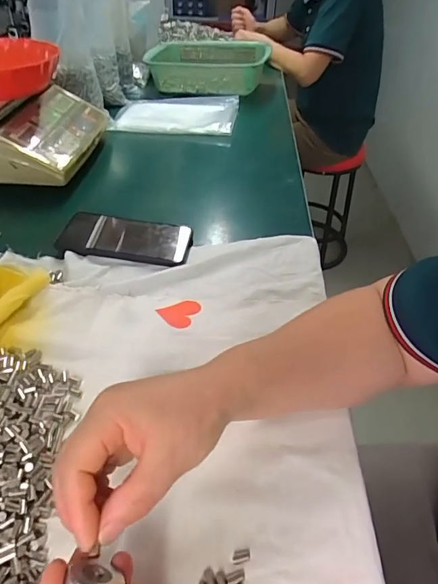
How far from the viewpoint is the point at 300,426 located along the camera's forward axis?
34.5cm

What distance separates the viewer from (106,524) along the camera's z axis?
0.212m

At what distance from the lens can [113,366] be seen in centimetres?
38.4

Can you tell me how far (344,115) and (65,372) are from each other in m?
1.263

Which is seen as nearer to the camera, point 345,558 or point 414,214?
point 345,558

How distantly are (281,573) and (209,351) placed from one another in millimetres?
191

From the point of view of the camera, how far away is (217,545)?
278 millimetres

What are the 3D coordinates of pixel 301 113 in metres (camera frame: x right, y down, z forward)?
(0.265, -0.571, 1.325)

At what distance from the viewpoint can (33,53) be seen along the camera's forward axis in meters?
0.694

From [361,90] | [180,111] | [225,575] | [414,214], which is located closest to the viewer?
[225,575]

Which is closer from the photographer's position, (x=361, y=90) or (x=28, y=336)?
(x=28, y=336)

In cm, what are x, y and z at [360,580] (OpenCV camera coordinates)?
(9.0, 18.3, 26.2)

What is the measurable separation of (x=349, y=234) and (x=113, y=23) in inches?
49.98

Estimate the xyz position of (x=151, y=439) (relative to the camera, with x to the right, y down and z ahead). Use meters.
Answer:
(-0.037, 0.081, 0.226)

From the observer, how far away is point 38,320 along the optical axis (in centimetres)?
42.2

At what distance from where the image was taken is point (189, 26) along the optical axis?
4.343 ft

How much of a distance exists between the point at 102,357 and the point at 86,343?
0.081 feet

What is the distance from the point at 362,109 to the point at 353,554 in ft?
4.462

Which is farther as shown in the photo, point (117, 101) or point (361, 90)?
point (361, 90)

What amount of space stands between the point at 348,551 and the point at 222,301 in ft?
0.832

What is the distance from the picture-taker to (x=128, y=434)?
22.3 cm

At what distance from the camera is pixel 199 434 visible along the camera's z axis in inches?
9.31

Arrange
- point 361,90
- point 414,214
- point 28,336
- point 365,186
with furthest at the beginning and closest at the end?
1. point 414,214
2. point 365,186
3. point 361,90
4. point 28,336
